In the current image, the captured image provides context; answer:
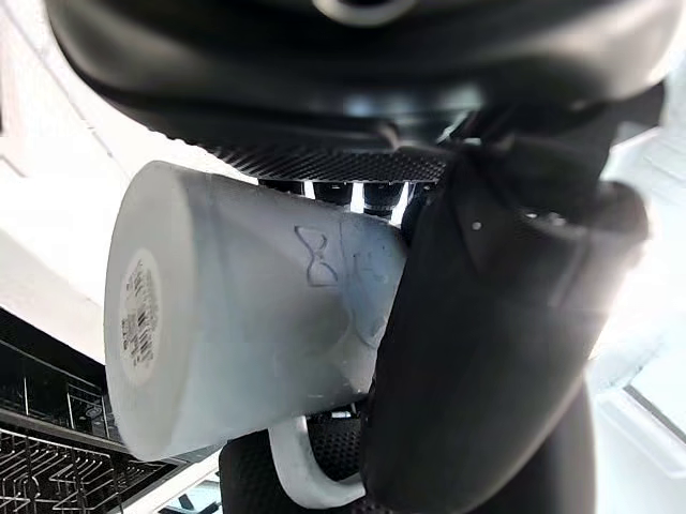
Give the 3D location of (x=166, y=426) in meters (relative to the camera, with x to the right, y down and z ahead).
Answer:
(-0.036, 0.030, 0.061)

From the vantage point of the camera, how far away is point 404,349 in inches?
2.44

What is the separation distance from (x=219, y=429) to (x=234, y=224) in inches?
1.61

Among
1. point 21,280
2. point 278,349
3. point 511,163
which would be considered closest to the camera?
point 511,163

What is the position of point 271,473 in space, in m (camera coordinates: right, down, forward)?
(-0.021, 0.050, 0.080)

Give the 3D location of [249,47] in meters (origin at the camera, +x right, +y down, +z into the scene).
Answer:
(-0.014, -0.029, 0.042)

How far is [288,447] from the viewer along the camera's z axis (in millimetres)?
75

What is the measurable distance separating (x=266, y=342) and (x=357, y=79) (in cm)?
5.1

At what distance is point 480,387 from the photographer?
0.183 feet

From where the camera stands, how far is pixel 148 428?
0.07 metres

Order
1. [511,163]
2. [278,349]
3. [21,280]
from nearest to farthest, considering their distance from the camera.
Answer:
[511,163]
[278,349]
[21,280]

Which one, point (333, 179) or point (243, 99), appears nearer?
point (243, 99)

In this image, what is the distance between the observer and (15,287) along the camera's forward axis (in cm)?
20.3

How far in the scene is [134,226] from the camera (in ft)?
0.24

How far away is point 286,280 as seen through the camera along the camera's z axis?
6.8 centimetres

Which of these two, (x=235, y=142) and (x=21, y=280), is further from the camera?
(x=21, y=280)

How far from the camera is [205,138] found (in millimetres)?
61

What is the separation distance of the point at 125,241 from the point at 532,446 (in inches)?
3.78

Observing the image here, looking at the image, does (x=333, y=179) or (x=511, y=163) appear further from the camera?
(x=333, y=179)

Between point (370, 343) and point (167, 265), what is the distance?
0.05m

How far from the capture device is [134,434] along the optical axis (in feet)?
0.23

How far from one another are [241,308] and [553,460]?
0.07m

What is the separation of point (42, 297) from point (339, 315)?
0.26 m
